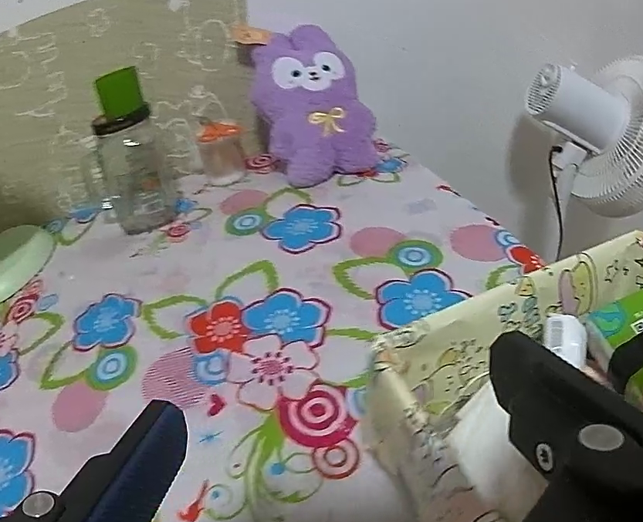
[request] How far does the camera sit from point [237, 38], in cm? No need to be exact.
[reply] 59 centimetres
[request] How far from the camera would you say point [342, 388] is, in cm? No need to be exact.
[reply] 32 centimetres
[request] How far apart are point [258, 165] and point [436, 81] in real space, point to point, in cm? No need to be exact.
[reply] 33 centimetres
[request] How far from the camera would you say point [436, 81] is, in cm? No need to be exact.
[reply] 73 centimetres
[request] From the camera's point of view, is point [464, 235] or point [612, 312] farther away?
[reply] Point [464, 235]
